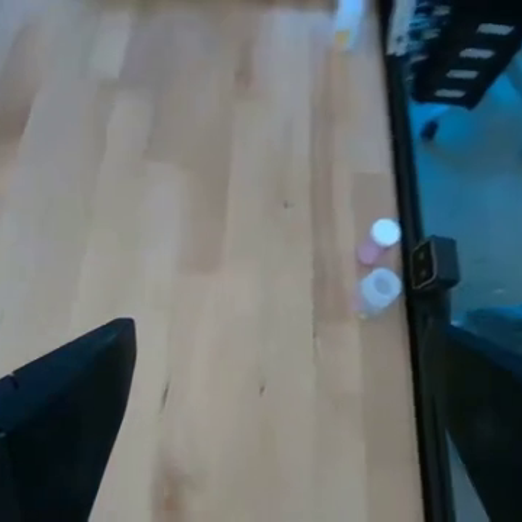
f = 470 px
**If I wanted my jaws lined up with the small bottle at (383, 238), how far would I slide sideways?
1. 12 cm to the right
2. 12 cm to the left**
1

**How much reach is still needed along the approach axis to get level with the small bottle at (383, 238)?
1. 51 cm
2. 125 cm
3. 32 cm
4. 80 cm**
3

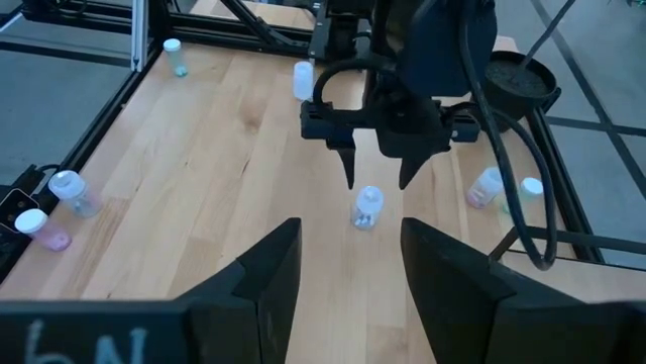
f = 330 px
**If I wanted my jaws lined up with the small bottle at (34, 223), how far would I slide sideways?
1. 32 cm to the right
2. 32 cm to the left**
2

**How much reach is still needed along the approach axis to get level with the small bottle at (34, 223)?
1. 12 cm
2. 22 cm
3. 7 cm**
2

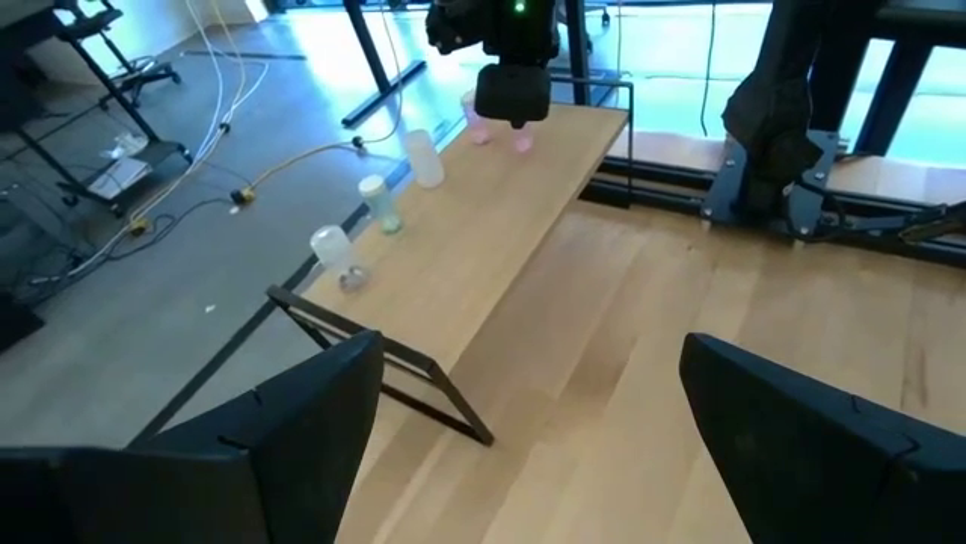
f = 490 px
**If I wanted my jaws lined up with the small bottle at (373, 189), how far would I slide sideways?
1. 13 cm to the right
2. 13 cm to the left**
2

**How much reach is still needed along the approach axis to get level with the small bottle at (373, 189)?
1. 39 cm
2. 100 cm
3. 62 cm**
1

